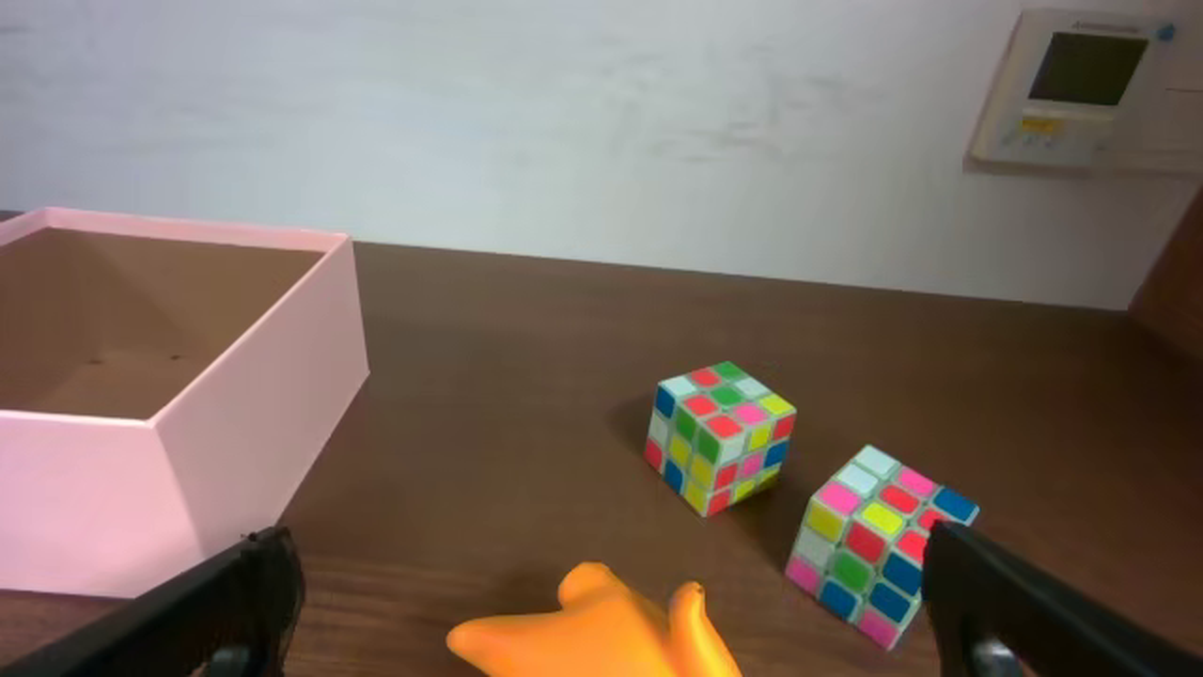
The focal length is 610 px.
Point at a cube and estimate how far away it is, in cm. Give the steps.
Location: (878, 504)
Edges: (830, 609), (915, 472)
Span in the image = √((915 − 830)² + (609 − 472)²) = 161 px
Physical span ≈ 7.6 cm
Depth = focal length × physical span ÷ span in the image = 610 × 7.6 ÷ 161 = 28.8 cm
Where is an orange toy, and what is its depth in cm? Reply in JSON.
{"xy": [608, 638], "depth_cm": 19.9}
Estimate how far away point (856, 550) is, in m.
0.265
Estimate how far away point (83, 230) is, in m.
0.371
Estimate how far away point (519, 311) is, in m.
0.522
